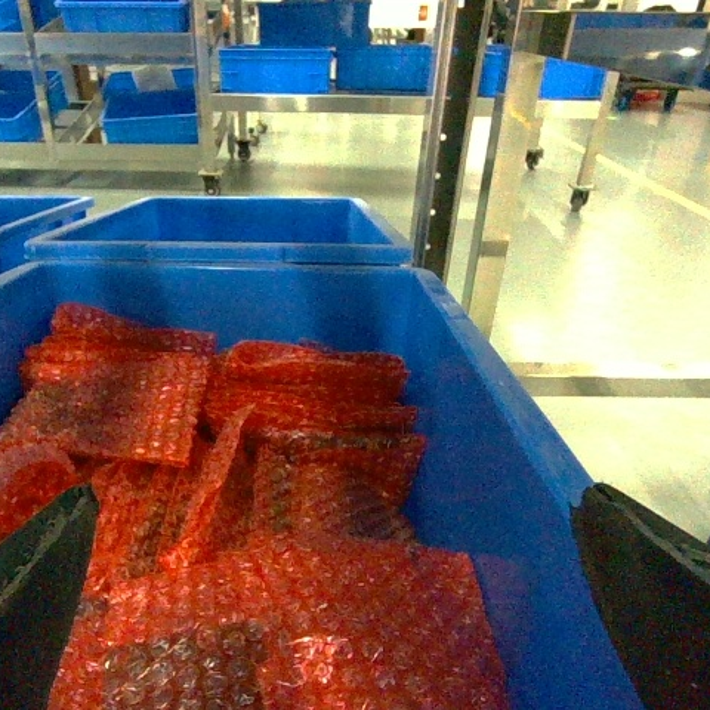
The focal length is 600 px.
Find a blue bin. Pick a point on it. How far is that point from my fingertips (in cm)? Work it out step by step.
Where the fingertips would meet: at (330, 503), depth ≈ 10.1 cm
Blue bin: at (173, 225), depth ≈ 94.7 cm
Ahead = object depth - fingertip depth = 94.7 - 10.1 = 84.6 cm
Right of the fingertips ≈ -17.4 cm
Down from the fingertips ≈ -25.2 cm
Total distance = √(ahead² + right² + down²) = √(84.6² + (-17.4)² + (-25.2)²) = 90.0 cm
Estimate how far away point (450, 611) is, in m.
0.24
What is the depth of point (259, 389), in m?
0.44
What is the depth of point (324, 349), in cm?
46.3
